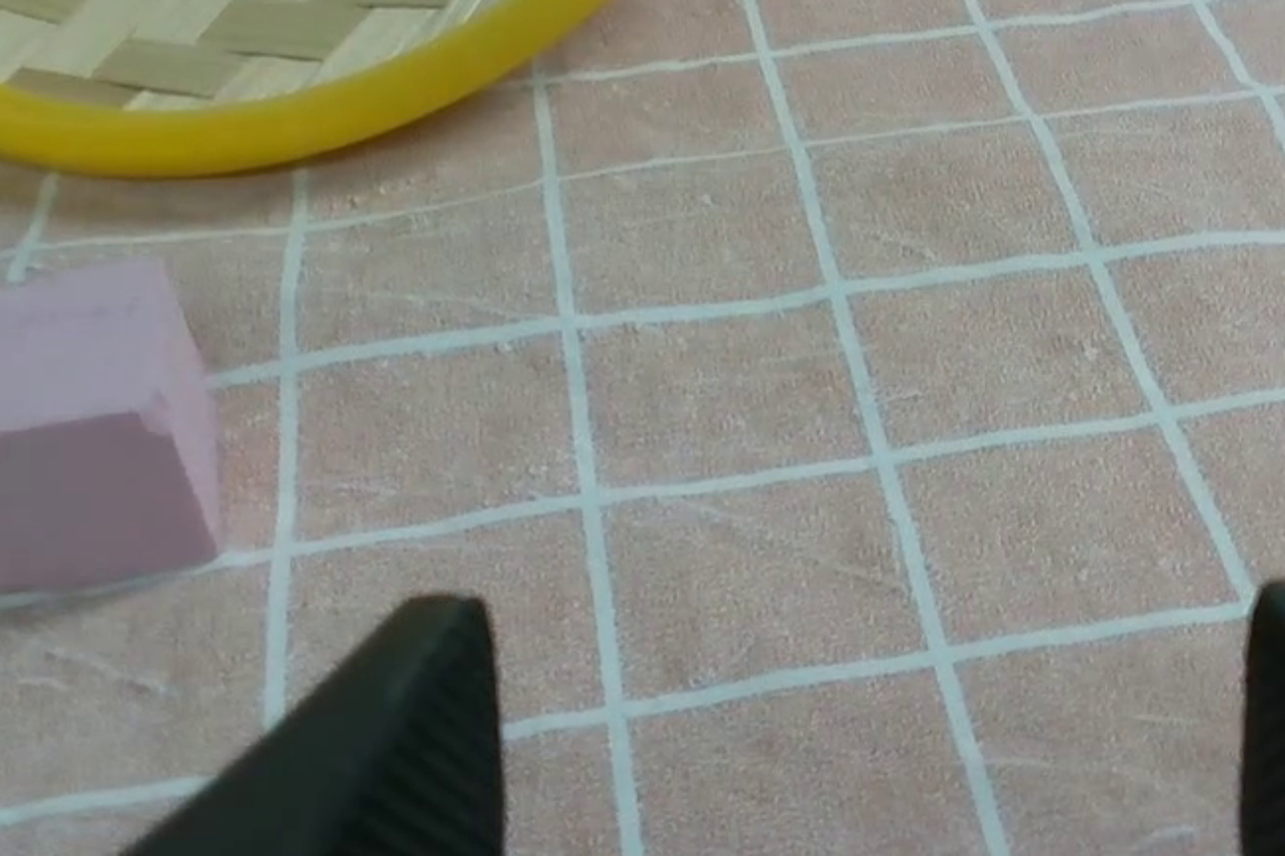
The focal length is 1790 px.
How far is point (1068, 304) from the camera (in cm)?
31.8
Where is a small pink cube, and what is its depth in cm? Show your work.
Position in the image: (68, 425)
Edges: (36, 279), (97, 585)
Size in the image = √((97 − 36)² + (585 − 279)²) = 312 px
Real size ≈ 4.8 cm
Depth = focal length × real size / size in the image = 1790 × 4.8 / 312 = 27.5 cm
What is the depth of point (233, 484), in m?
0.292
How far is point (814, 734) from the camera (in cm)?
25.3
